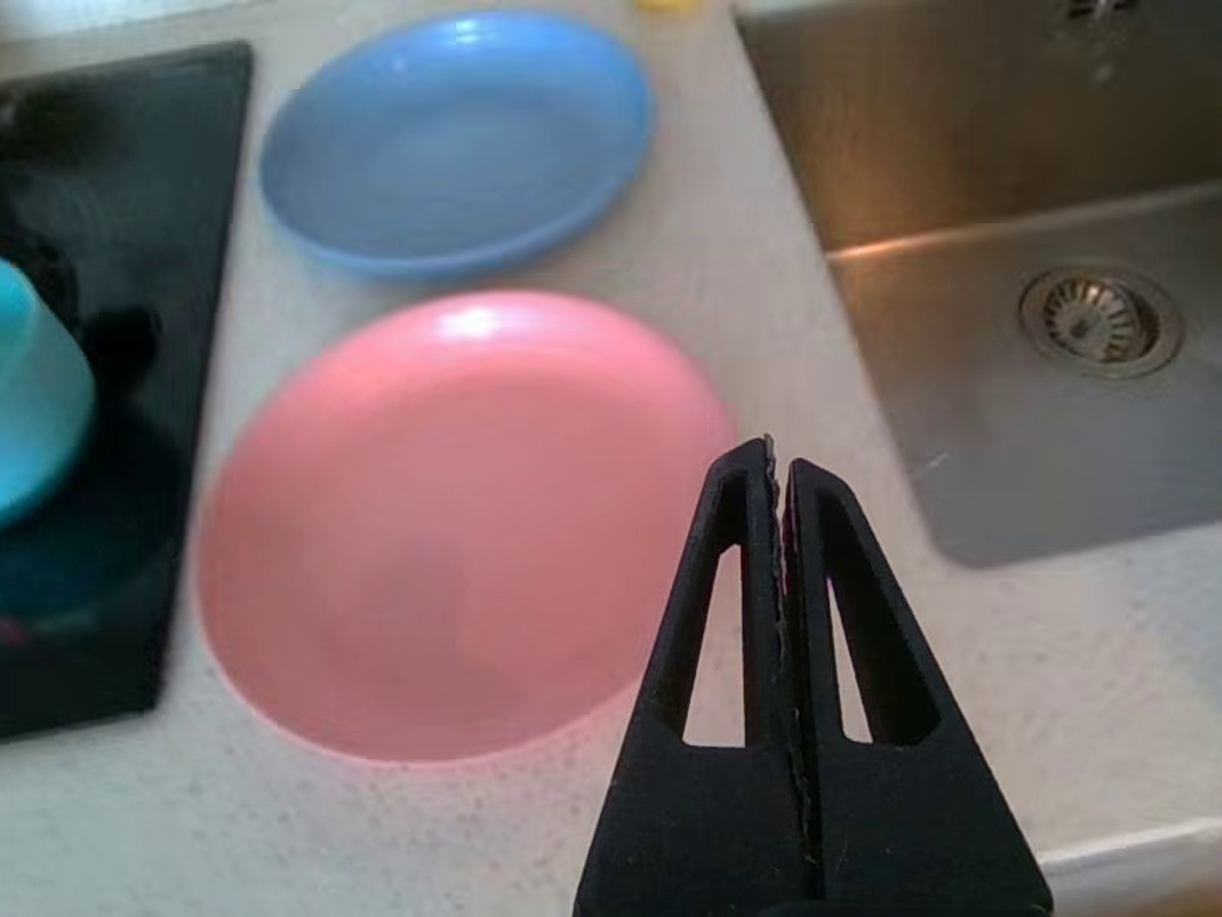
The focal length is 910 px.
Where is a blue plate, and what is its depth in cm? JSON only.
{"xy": [459, 141], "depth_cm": 47.6}
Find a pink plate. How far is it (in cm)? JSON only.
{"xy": [447, 514], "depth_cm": 34.3}
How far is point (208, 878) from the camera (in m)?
0.279
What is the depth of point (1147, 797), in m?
0.279
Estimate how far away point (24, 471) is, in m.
0.333
